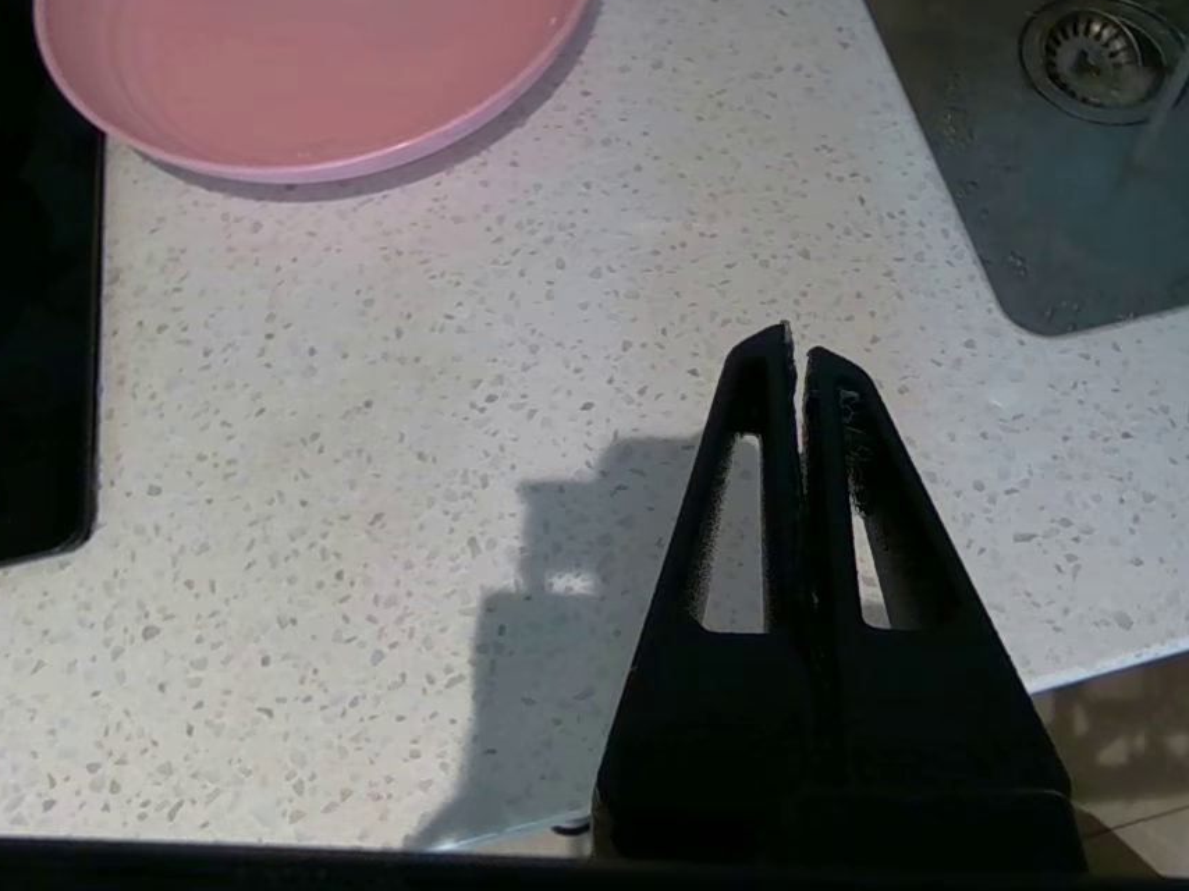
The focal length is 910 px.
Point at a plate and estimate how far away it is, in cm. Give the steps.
Position in the image: (315, 21)
Edge pixels: (35, 37), (570, 37)
Apparent size = 570 − 35 = 535 px
Physical size ≈ 18.0 cm
Distance from the camera = focal length × physical size / apparent size = 910 × 18.0 / 535 = 30.6 cm
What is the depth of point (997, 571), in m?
0.252
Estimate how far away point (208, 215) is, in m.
0.300
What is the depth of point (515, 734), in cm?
23.4
